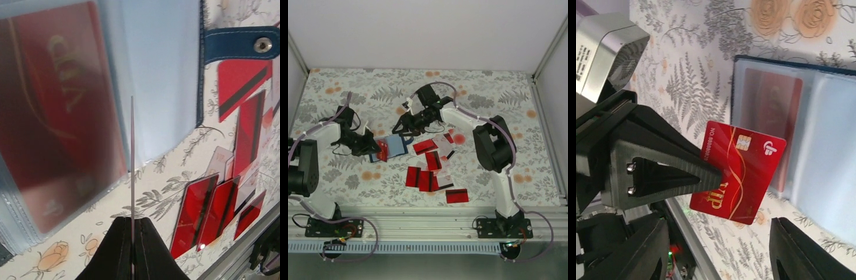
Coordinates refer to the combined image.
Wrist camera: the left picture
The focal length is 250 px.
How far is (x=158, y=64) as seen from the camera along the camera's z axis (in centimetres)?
13.4

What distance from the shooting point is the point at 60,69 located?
92 millimetres

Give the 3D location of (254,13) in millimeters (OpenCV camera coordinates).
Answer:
(90, -100, 202)

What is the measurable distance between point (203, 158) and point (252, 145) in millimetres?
97

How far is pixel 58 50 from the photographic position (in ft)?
0.29

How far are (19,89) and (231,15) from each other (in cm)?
16.0

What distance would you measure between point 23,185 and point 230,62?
0.17m

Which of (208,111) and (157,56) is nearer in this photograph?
(157,56)

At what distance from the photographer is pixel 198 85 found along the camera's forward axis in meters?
0.17

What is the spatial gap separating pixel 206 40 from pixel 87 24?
95 millimetres

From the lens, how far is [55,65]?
9.0cm

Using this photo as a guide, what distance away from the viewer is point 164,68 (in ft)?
0.45

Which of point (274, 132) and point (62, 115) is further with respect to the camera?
point (274, 132)

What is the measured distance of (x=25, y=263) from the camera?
12.7cm

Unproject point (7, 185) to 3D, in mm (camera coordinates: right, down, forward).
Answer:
(-50, 17, 92)

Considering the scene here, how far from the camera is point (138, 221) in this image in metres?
0.09

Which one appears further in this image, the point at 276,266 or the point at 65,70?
the point at 276,266

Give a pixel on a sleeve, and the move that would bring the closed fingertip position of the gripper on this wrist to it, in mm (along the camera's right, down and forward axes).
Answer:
(38, 110), offset (-35, -45, -4)
